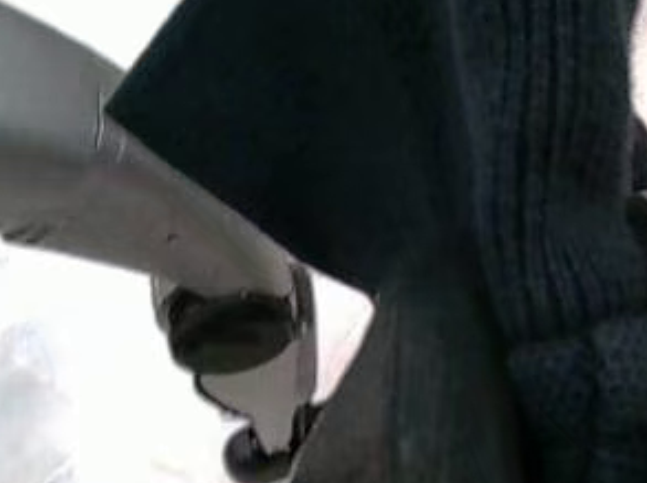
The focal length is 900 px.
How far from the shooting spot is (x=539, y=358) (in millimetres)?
63

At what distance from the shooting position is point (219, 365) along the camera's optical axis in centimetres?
53.9

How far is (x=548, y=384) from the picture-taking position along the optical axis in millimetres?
62

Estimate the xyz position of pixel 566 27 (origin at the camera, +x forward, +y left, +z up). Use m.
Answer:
(0.065, -0.018, 0.016)

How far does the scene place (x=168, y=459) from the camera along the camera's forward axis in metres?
0.972

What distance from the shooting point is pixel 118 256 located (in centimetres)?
45.7

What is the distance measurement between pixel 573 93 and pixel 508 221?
0.011 metres

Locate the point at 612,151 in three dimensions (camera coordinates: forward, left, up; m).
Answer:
(0.067, -0.022, 0.007)

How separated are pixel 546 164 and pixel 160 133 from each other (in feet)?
0.203

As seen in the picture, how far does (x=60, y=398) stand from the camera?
1032mm

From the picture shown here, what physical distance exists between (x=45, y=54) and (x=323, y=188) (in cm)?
30.2

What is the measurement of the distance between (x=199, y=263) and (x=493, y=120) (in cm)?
42.6

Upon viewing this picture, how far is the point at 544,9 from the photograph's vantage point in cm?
6.5

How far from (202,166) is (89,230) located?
0.325 metres

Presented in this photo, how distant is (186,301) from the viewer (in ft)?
1.695

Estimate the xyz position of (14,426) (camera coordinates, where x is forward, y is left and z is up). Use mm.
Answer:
(1029, 333, -204)

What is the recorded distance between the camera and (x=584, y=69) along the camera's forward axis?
0.215 feet
